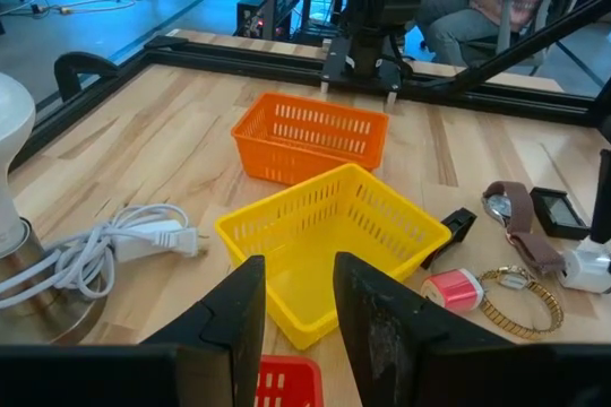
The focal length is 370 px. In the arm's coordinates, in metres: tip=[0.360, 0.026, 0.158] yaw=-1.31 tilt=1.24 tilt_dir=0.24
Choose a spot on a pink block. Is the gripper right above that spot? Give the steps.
Pink block: pixel (457, 289)
Where the gripper would land: below the picture
Offset right in the picture ≈ 0.139 m
Offset up in the picture ≈ 0.104 m
Picture right, in the arm's axes = (cos(yaw), sin(yaw)) = (cos(-1.31), sin(-1.31)) = (0.258, -0.966)
Picture up, in the arm's axes = (-sin(yaw), cos(yaw)) = (0.966, 0.258)
Move = offset right × picture right + offset up × picture up = 0.139 × (0.258, -0.966) + 0.104 × (0.966, 0.258) = (0.136, -0.107) m
Target = tip + move = (0.360, 0.026) + (0.136, -0.107) = (0.496, -0.081) m
Distance to move = √(0.136² + (-0.107)²) = 0.173 m
Lined up (within 0.02 m)? 0.173 ≥ 0.02, so no
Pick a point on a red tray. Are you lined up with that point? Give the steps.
Red tray: pixel (284, 382)
Where the gripper would land: below the picture
Offset right in the picture ≈ 0.004 m
Offset up in the picture ≈ 0.026 m
Picture right, in the arm's axes = (cos(yaw), sin(yaw)) = (cos(-1.31), sin(-1.31)) = (0.258, -0.966)
Picture up, in the arm's axes = (-sin(yaw), cos(yaw)) = (0.966, 0.258)
Move = offset right × picture right + offset up × picture up = 0.004 × (0.258, -0.966) + 0.026 × (0.966, 0.258) = (0.026, 0.003) m
Target = tip + move = (0.360, 0.026) + (0.026, 0.003) = (0.386, 0.029) m
Distance to move = √(0.026² + 0.003²) = 0.026 m
Lined up (within 0.02 m)? 0.026 ≥ 0.02, so no
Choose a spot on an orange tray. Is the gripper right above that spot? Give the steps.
Orange tray: pixel (309, 138)
Where the gripper would land: below the picture
Offset right in the picture ≈ 0.046 m
Offset up in the picture ≈ 0.342 m
Picture right, in the arm's axes = (cos(yaw), sin(yaw)) = (cos(-1.31), sin(-1.31)) = (0.258, -0.966)
Picture up, in the arm's axes = (-sin(yaw), cos(yaw)) = (0.966, 0.258)
Move = offset right × picture right + offset up × picture up = 0.046 × (0.258, -0.966) + 0.342 × (0.966, 0.258) = (0.342, 0.044) m
Target = tip + move = (0.360, 0.026) + (0.342, 0.044) = (0.702, 0.070) m
Distance to move = √(0.342² + 0.044²) = 0.345 m
Lined up (within 0.02 m)? 0.345 ≥ 0.02, so no
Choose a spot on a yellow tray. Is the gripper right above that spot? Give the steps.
Yellow tray: pixel (329, 244)
Where the gripper would land: below the picture
Offset right in the picture ≈ 0.053 m
Offset up in the picture ≈ 0.171 m
Picture right, in the arm's axes = (cos(yaw), sin(yaw)) = (cos(-1.31), sin(-1.31)) = (0.258, -0.966)
Picture up, in the arm's axes = (-sin(yaw), cos(yaw)) = (0.966, 0.258)
Move = offset right × picture right + offset up × picture up = 0.053 × (0.258, -0.966) + 0.171 × (0.966, 0.258) = (0.179, -0.007) m
Target = tip + move = (0.360, 0.026) + (0.179, -0.007) = (0.539, 0.019) m
Distance to move = √(0.179² + (-0.007)²) = 0.179 m
Lined up (within 0.02 m)? 0.179 ≥ 0.02, so no
